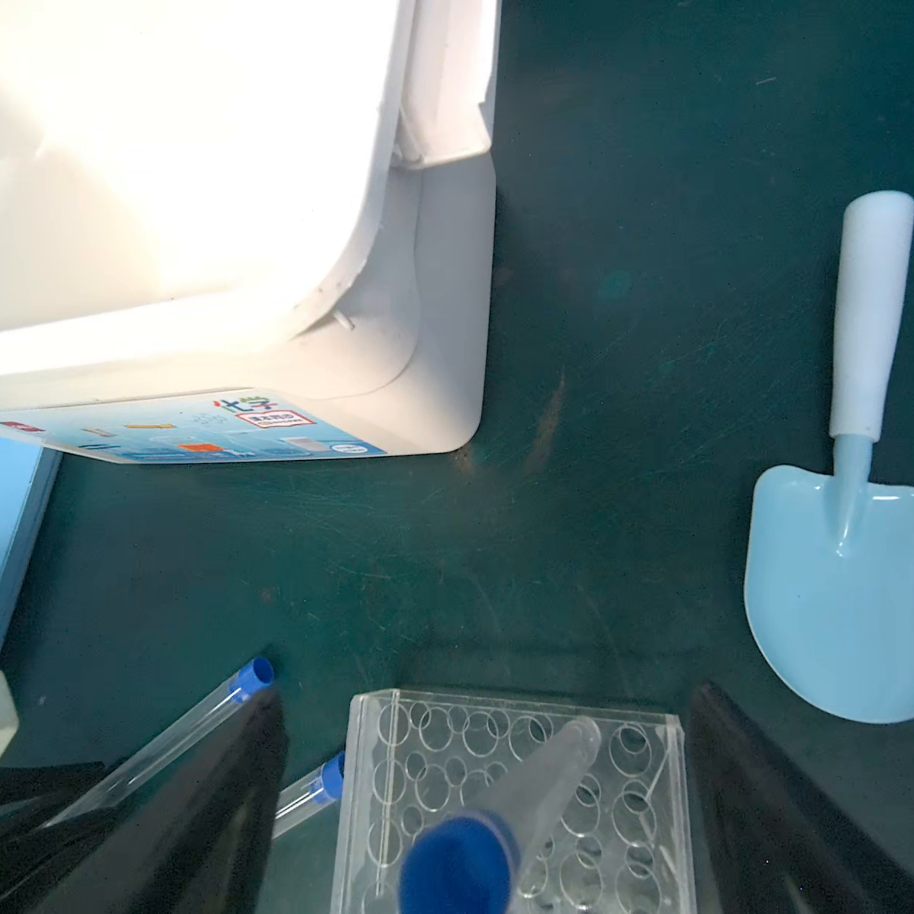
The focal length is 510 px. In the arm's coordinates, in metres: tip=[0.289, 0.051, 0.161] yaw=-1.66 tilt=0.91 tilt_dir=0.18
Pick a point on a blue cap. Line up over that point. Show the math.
Blue cap: pixel (458, 867)
Spot straight below the gripper: (580, 675)
Offset right in the picture ≈ 0.002 m
Offset up in the picture ≈ -0.019 m
Picture right, in the arm's axes = (cos(yaw), sin(yaw)) = (cos(-1.66), sin(-1.66)) = (-0.089, -0.996)
Picture up, in the arm's axes = (-sin(yaw), cos(yaw)) = (0.996, -0.089)
Move = offset right × picture right + offset up × picture up = 0.002 × (-0.089, -0.996) + (-0.019) × (0.996, -0.089) = (-0.019, 0.000) m
Goal = tip + move = (0.289, 0.051) + (-0.019, 0.000) = (0.270, 0.051) m
Distance to move = √((-0.019)² + 0.000²) = 0.019 m
Lined up before moving (within 0.02 m)? 0.019 < 0.02, so yes
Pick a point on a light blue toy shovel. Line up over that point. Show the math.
Light blue toy shovel: pixel (859, 601)
Spot straight below the gripper: (580, 675)
Offset right in the picture ≈ 0.111 m
Offset up in the picture ≈ 0.026 m
Picture right, in the arm's axes = (cos(yaw), sin(yaw)) = (cos(-1.66), sin(-1.66)) = (-0.089, -0.996)
Picture up, in the arm's axes = (-sin(yaw), cos(yaw)) = (0.996, -0.089)
Move = offset right × picture right + offset up × picture up = 0.111 × (-0.089, -0.996) + 0.026 × (0.996, -0.089) = (0.016, -0.113) m
Goal = tip + move = (0.289, 0.051) + (0.016, -0.113) = (0.305, -0.062) m
Distance to move = √(0.016² + (-0.113)²) = 0.114 m
Lined up before moving (within 0.02 m)? 0.114 ≥ 0.02, so no
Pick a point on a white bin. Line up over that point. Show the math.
White bin: pixel (128, 236)
Spot straight below the gripper: (580, 675)
Offset right in the picture ≈ -0.303 m
Offset up in the picture ≈ 0.274 m
Picture right, in the arm's axes = (cos(yaw), sin(yaw)) = (cos(-1.66), sin(-1.66)) = (-0.089, -0.996)
Picture up, in the arm's axes = (-sin(yaw), cos(yaw)) = (0.996, -0.089)
Move = offset right × picture right + offset up × picture up = -0.303 × (-0.089, -0.996) + 0.274 × (0.996, -0.089) = (0.300, 0.277) m
Goal = tip + move = (0.289, 0.051) + (0.300, 0.277) = (0.589, 0.328) m
Distance to move = √(0.300² + 0.277²) = 0.408 m
Lined up before moving (within 0.02 m)? 0.408 ≥ 0.02, so no
